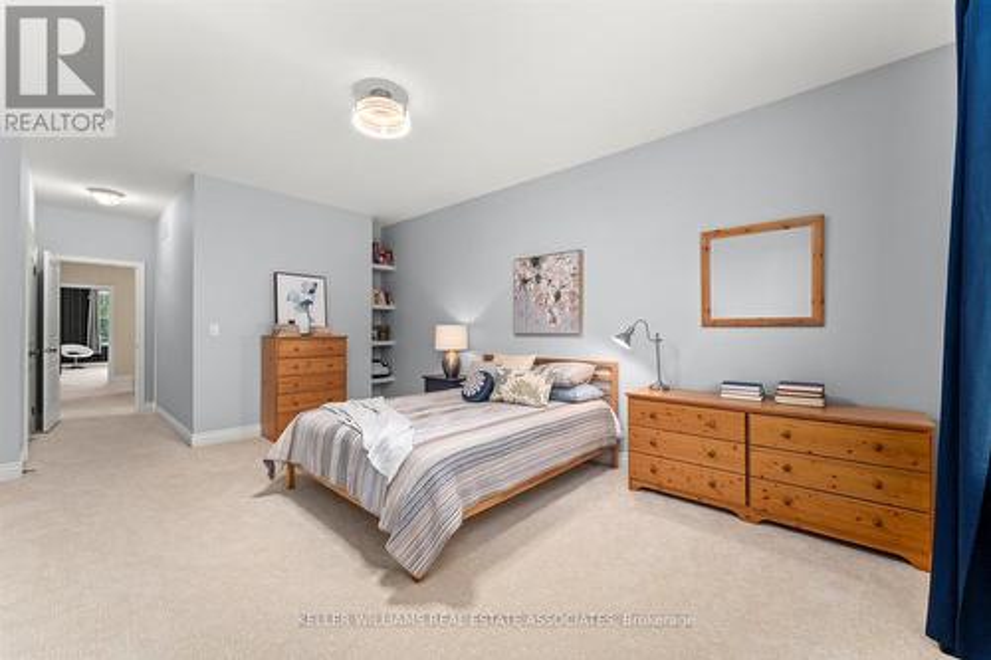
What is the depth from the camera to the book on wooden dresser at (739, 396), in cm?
273.2
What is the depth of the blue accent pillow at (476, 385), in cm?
358.0
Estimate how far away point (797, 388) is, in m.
2.551
